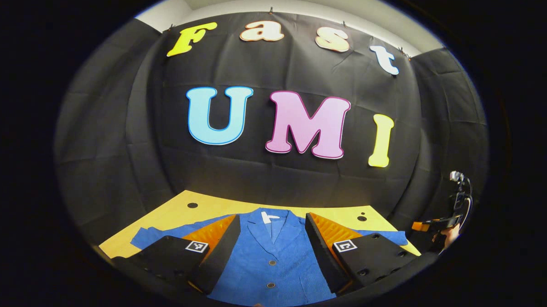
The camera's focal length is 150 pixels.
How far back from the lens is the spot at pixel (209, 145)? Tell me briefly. Maybe 653 mm.
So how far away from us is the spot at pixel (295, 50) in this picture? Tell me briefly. I'd say 534 mm.
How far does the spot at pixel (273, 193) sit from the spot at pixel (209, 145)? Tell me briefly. I get 412 mm.
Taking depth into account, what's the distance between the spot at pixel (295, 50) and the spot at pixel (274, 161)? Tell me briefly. Roughly 628 mm in a straight line.
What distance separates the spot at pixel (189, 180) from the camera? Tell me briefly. Approximately 718 mm.
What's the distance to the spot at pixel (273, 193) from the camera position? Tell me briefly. It's roughly 703 mm from the lens.
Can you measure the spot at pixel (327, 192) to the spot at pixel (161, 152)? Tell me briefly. About 965 mm, straight-line.
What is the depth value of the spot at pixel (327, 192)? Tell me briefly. Looks like 684 mm.
